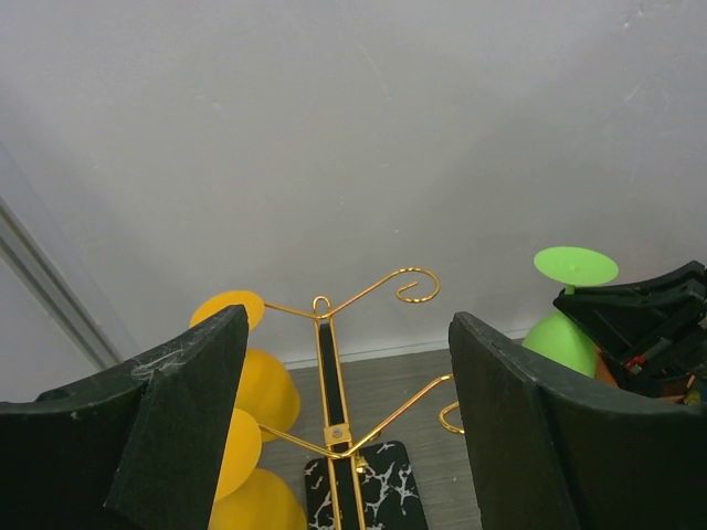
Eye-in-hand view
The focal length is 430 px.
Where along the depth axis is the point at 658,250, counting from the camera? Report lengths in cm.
Its depth is about 65.1 centimetres.
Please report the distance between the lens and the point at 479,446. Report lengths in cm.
Its depth is about 11.4 centimetres.
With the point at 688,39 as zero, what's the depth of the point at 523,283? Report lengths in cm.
That's about 21.4 centimetres.
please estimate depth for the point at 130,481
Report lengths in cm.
Looks like 7.2 centimetres.
